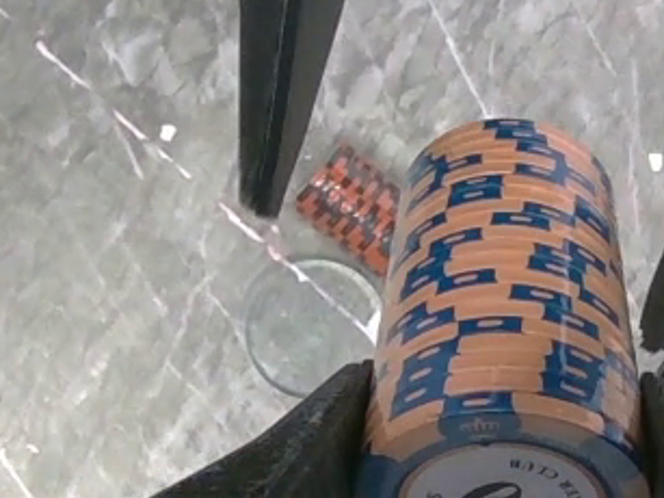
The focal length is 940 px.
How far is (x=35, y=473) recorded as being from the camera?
1.355 feet

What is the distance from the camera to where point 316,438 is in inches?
4.44

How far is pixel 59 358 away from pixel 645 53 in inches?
12.73

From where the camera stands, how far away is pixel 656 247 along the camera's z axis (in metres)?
0.476

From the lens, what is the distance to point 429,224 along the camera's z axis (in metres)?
0.148

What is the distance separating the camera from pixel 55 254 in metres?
0.423

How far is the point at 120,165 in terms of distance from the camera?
431 mm

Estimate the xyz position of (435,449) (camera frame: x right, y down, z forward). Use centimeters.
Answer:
(1.3, 2.5, 11.6)

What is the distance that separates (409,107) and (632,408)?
13.80 inches

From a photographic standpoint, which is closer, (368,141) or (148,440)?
(148,440)

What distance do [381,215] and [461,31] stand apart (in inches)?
4.65

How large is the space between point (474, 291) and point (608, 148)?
1.228 ft

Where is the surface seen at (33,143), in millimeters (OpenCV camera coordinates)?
(-119, -43, 426)

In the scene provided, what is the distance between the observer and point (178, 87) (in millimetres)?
439

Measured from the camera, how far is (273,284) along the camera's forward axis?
17.14 inches

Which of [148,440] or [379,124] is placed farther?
[379,124]

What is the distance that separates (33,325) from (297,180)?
0.409 feet

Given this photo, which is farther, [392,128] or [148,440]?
[392,128]

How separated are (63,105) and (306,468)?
0.353 meters

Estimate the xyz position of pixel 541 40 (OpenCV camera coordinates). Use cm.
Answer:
(10.8, -10.8, 47.5)

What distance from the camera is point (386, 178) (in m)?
0.419
